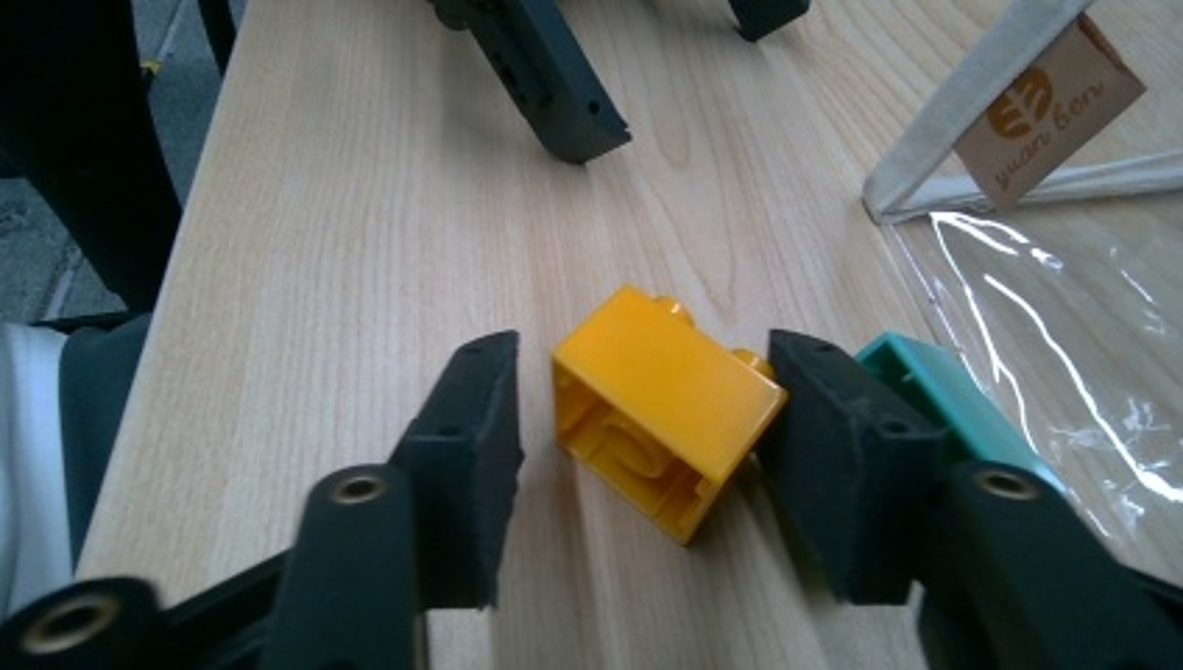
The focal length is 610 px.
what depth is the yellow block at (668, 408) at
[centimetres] ~8.1 centimetres
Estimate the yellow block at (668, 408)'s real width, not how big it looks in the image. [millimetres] ~29 millimetres
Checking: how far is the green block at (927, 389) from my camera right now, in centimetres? ~9.4 centimetres
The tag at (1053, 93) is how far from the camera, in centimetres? ~10.7 centimetres
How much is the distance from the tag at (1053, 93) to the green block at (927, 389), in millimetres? ~61 millimetres
